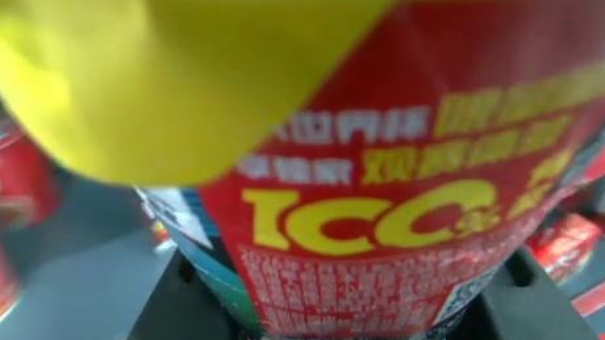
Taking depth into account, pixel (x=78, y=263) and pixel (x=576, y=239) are 786 millimeters apart.
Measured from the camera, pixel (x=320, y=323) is 66 millimeters away.
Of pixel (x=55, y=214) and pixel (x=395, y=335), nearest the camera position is pixel (x=395, y=335).
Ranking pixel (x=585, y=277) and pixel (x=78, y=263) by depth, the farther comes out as pixel (x=585, y=277).
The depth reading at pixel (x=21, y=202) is 448 millimeters.
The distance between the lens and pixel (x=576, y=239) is 760 millimeters.
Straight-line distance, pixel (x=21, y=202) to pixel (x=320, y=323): 482 millimeters.
